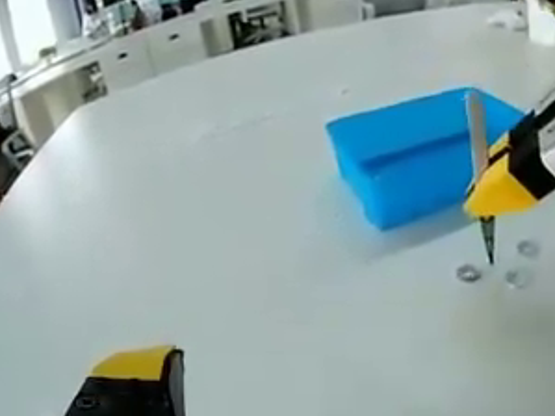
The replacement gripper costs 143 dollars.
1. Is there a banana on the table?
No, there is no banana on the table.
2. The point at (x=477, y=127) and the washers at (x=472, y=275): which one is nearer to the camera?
the point at (x=477, y=127)
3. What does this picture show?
A yellow and black gripper holds a thin pointed tool over small metal rings on a white table, next to a blue container.
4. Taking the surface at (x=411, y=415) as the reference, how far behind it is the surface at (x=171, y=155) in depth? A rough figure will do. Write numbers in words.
thirty-seven centimetres
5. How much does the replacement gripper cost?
The replacement gripper costs 143 dollars.
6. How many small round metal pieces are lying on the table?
Three pieces.
